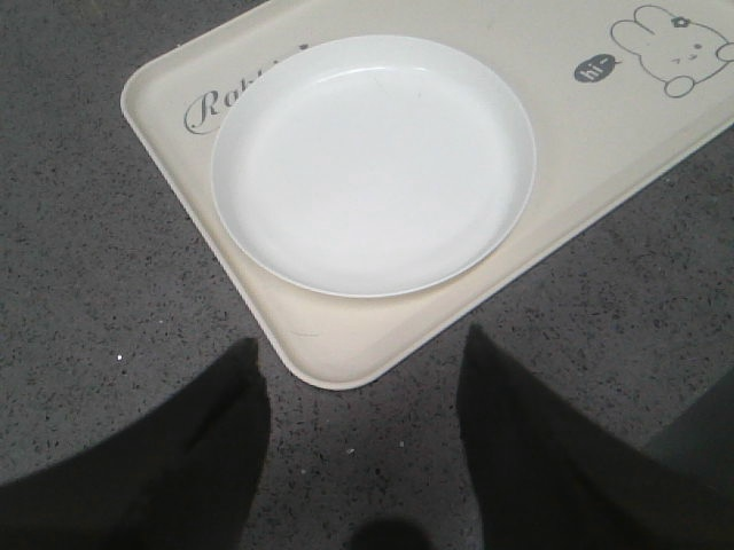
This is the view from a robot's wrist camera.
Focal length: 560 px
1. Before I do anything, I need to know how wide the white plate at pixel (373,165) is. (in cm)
18.4
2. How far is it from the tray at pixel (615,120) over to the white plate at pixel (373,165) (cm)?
14.8
